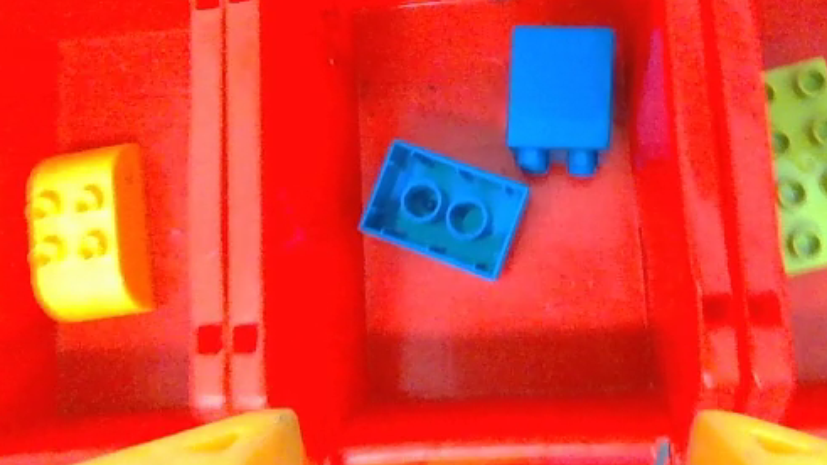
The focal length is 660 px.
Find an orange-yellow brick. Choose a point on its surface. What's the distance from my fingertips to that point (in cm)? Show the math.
Where the fingertips would meet: pixel (498, 443), depth ~ 9.3 cm
Orange-yellow brick: pixel (88, 231), depth ~ 22.8 cm
Ahead = object depth - fingertip depth = 22.8 - 9.3 = 13.5 cm
Right of the fingertips ~ -14.2 cm
Down from the fingertips ~ -2.3 cm
Straight-line distance = sqrt(ahead**2 + right**2 + down**2) = sqrt(13.5**2 + (-14.2)**2 + (-2.3)**2) = 19.7 cm
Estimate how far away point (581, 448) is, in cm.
18.1
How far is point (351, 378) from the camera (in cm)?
21.5
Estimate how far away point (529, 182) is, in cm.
23.3
